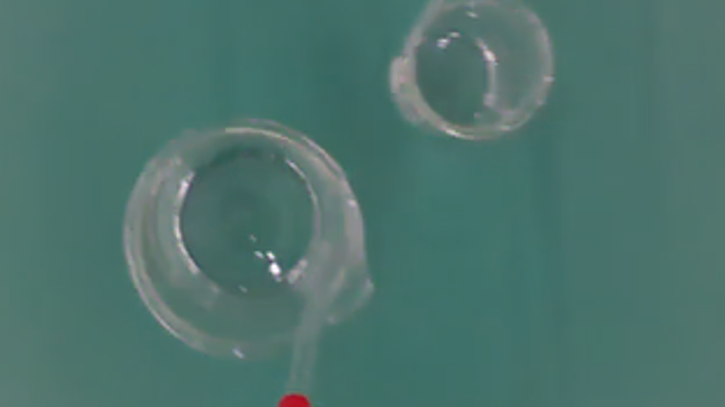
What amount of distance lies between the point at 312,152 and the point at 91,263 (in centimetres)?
11.5

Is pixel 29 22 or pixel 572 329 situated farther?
pixel 572 329

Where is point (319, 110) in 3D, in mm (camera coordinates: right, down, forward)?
(-20, -43, 484)

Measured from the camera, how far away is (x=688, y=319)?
50.6 centimetres

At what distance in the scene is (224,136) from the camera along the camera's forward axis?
0.480 m

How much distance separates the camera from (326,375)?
493 millimetres

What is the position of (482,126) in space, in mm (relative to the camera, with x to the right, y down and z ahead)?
(55, -35, 489)

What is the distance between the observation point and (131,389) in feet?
1.590

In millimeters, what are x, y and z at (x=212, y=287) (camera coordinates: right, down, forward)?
(-70, 39, 483)

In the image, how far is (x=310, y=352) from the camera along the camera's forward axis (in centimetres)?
49.1

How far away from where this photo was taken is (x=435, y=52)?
48.7 centimetres

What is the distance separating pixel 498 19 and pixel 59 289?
0.782 ft

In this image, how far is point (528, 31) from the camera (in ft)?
1.608

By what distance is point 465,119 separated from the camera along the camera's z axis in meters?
0.489

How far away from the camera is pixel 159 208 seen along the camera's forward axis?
0.478 meters

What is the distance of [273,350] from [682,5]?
0.812 ft

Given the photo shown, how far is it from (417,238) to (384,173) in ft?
0.112

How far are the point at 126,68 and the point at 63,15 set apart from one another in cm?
3.7

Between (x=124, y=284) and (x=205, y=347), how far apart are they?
0.157 ft
